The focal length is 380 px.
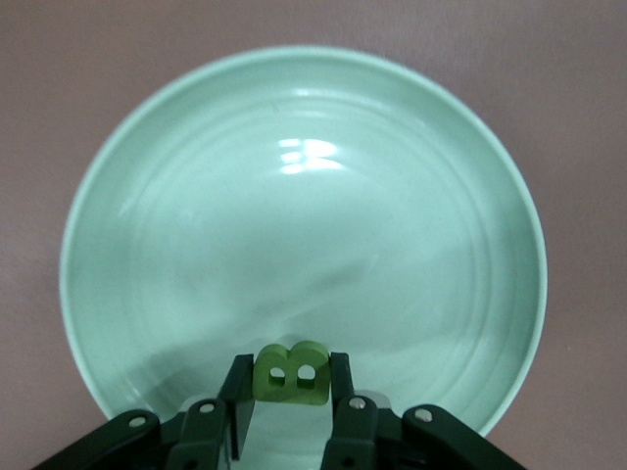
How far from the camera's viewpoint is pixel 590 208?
0.174 m

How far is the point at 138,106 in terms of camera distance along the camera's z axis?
0.541 feet

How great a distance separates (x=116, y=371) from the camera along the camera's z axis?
16.8 cm

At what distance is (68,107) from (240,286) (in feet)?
0.358

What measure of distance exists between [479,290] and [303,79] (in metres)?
0.120

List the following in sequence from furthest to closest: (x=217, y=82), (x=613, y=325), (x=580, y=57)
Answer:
1. (x=613, y=325)
2. (x=580, y=57)
3. (x=217, y=82)

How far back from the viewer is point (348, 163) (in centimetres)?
16.6

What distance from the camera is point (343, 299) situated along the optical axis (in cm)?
17.8

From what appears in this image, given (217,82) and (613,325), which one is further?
(613,325)

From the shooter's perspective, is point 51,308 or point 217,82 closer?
point 217,82

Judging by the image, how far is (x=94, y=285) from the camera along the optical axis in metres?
0.161

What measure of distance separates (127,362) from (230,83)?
0.131m

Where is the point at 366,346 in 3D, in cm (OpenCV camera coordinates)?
(2.5, 5.3, 18.2)

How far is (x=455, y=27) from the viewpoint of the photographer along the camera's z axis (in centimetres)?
16.0

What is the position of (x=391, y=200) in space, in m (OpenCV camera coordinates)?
(0.034, -0.016, 0.169)

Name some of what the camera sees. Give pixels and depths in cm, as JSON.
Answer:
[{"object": "mint plate", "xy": [177, 246], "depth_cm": 17.2}]

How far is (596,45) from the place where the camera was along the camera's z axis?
0.530 feet

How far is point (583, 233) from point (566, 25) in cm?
9.2
